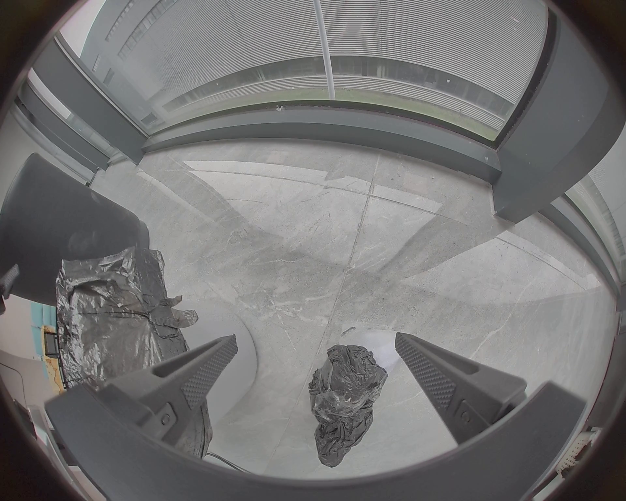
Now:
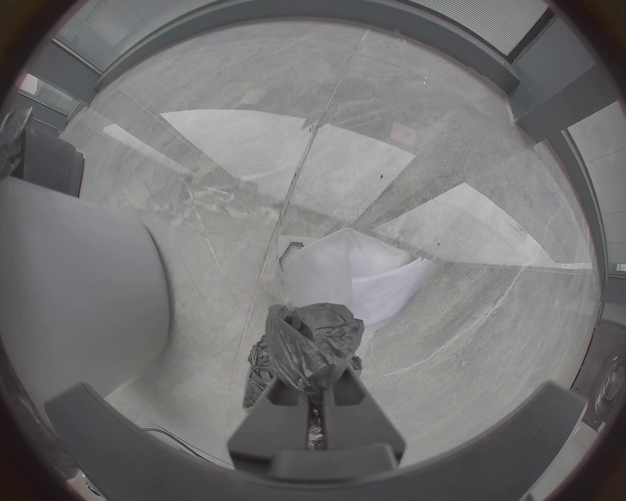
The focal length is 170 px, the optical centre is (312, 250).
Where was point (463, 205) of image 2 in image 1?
[434, 308]
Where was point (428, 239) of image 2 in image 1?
[409, 331]
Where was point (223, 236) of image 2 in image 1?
[296, 330]
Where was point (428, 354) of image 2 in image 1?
[412, 395]
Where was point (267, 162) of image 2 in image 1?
[320, 290]
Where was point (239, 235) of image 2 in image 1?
[305, 330]
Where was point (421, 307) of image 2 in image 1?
[405, 368]
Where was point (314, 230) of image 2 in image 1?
[346, 329]
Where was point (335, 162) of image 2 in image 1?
[357, 291]
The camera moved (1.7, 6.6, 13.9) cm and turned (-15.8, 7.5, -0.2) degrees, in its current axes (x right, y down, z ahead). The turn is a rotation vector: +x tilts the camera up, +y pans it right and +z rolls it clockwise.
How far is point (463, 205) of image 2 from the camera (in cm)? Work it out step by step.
Same point in image 1: (434, 308)
Lens distortion: too large to triangulate
Depth ≈ 12.4 cm
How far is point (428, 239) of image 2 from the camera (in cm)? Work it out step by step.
Same point in image 1: (409, 331)
Lens distortion: too large to triangulate
Depth ≈ 12.8 cm
